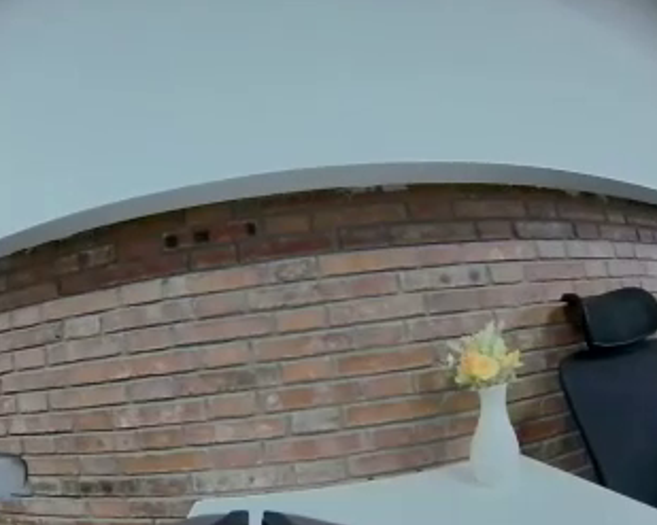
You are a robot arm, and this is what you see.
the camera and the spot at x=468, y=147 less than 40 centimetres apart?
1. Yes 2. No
2.
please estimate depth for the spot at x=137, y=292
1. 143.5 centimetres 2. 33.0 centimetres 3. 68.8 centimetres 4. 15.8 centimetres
3.
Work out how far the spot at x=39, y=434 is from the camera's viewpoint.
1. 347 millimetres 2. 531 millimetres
2.
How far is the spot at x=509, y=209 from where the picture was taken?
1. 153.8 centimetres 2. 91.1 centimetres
2.
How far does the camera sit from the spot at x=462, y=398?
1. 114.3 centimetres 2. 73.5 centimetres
2.
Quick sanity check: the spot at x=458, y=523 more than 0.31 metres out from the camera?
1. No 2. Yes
2.
